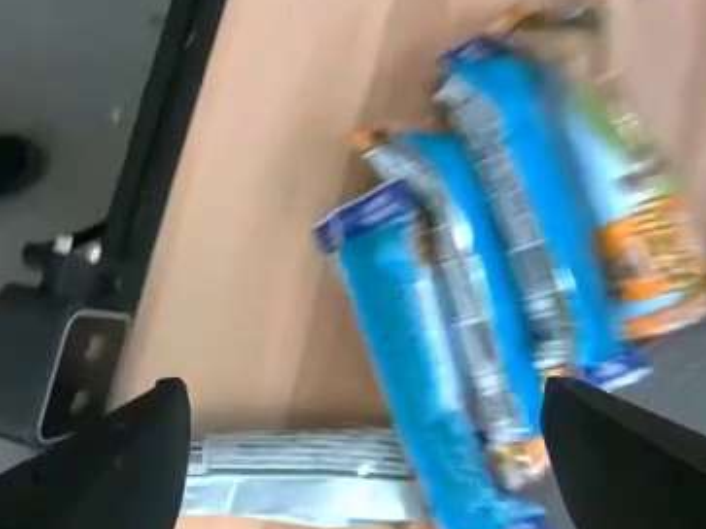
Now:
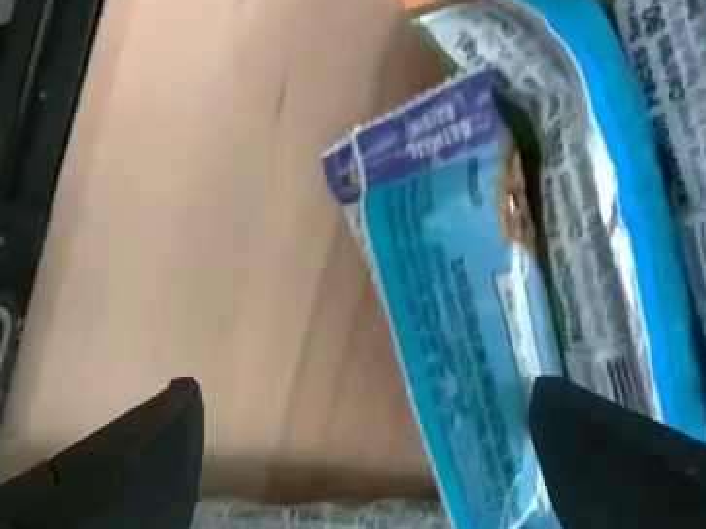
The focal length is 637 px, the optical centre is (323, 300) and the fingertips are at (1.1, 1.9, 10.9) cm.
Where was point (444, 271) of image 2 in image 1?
[386, 283]
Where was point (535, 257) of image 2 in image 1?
[432, 272]
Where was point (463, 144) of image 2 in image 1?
[393, 216]
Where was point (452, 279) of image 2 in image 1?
[390, 287]
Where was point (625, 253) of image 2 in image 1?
[479, 269]
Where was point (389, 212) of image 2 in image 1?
[355, 254]
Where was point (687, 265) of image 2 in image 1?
[511, 274]
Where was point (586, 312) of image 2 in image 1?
[459, 299]
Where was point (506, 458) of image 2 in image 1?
[426, 379]
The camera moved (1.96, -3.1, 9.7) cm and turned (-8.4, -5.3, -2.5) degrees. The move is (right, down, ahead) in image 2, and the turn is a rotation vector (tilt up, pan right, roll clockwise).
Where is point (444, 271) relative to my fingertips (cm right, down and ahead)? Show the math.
Match in image 1: (386, 283)
Lens distortion: small
Corrected for the turn = (386, 283) rotated by (8.4, 5.3, 2.5) degrees = (450, 192)
Parallax in y = 192 - 271 = -79 px
Pixels from centre = 192 - 300 = -108 px
Depth = (focal length · move down - pixels from centre · move ahead) / parallax = (637 · (-3.1) - (-108) · 9.7) / (-79) = (-1974.7 - (-1047.6)) / (-79) = -927.1 / (-79) = 11.7 cm
Right of the camera = (x - centre x) · depth / focal length = (444 - 323) · 11.7 / 637 = 2.2 cm
Down from the camera = (y - centre y) · depth / focal length = (271 - 300) · 11.7 / 637 = -0.5 cm
From the fingertips = (right, down, depth) - fingertips = (2.2, -0.5, 11.7) - (1.1, 1.9, 10.9) = (1.1, -2.4, 0.8) cm
Between the fingers? no
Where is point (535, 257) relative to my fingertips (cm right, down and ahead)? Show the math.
Match in image 1: (432, 272)
Lens distortion: small
Corrected for the turn = (432, 272) rotated by (8.4, 5.3, 2.5) degrees = (500, 182)
Parallax in y = 182 - 257 = -75 px
Pixels from centre = 182 - 300 = -118 px
Depth = (focal length · move down - pixels from centre · move ahead) / parallax = (637 · (-3.1) - (-118) · 9.7) / (-75) = (-1974.7 - (-1144.6)) / (-75) = -830.1 / (-75) = 11.1 cm
Right of the camera = (x - centre x) · depth / focal length = (535 - 323) · 11.1 / 637 = 3.7 cm
Down from the camera = (y - centre y) · depth / focal length = (257 - 300) · 11.1 / 637 = -0.7 cm
From the fingertips = (right, down, depth) - fingertips = (3.7, -0.7, 11.1) - (1.1, 1.9, 10.9) = (2.6, -2.6, 0.2) cm
Between the fingers? no
